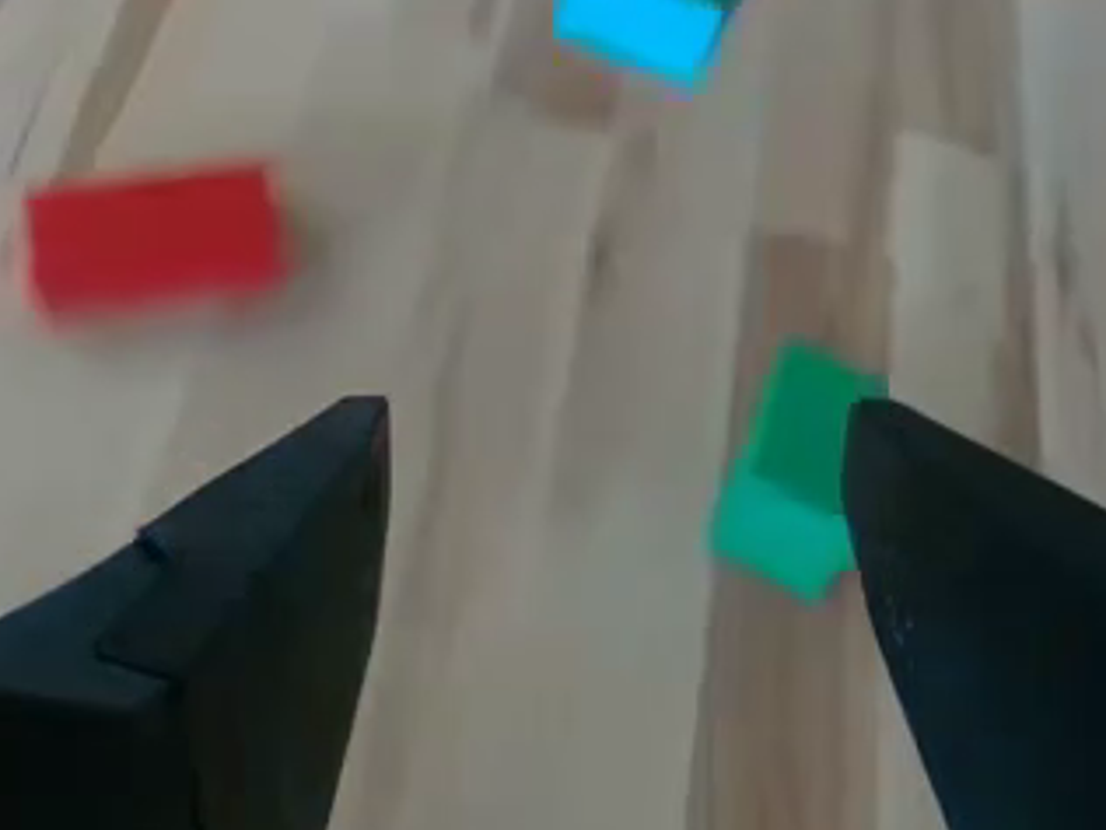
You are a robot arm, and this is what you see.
Operator: In a horizontally flipped copy of this photo, which side would the green block at pixel (x=778, y=516) be on compared with the red block at pixel (x=148, y=236), left or right?
A: right
B: left
Robot: B
Operator: Would pulling the green block at pixel (x=778, y=516) toward the red block at pixel (x=148, y=236) mean dragging it to the left in the image?
A: no
B: yes
Robot: B
